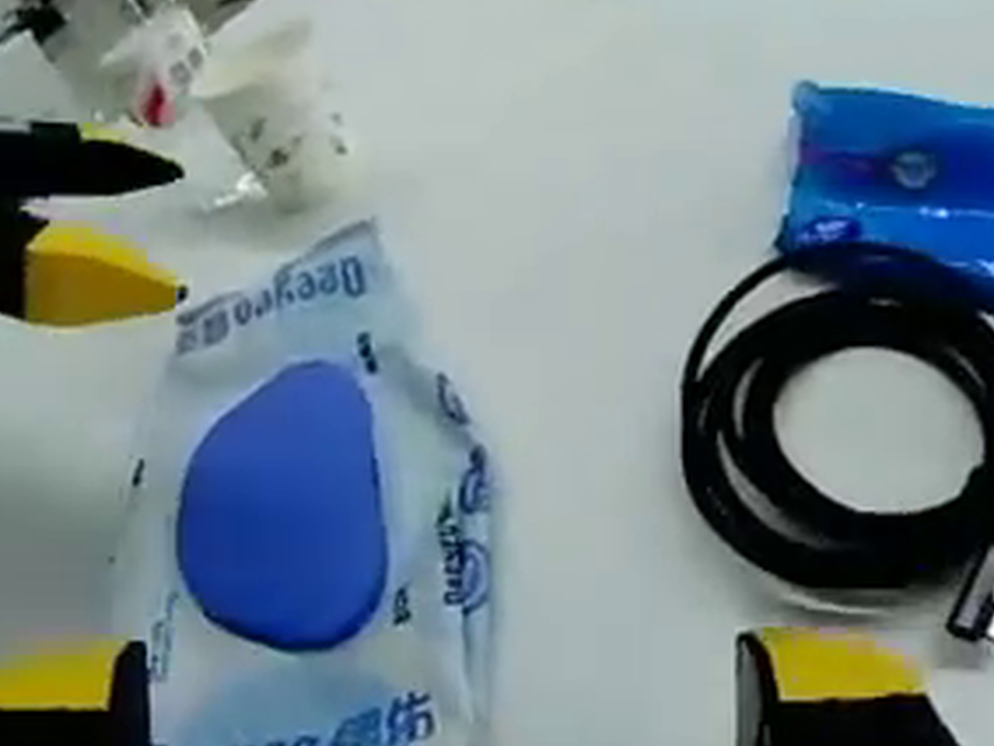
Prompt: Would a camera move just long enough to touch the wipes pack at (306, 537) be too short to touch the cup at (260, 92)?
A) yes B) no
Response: A)

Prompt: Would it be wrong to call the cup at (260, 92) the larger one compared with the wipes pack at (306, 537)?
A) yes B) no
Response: A)

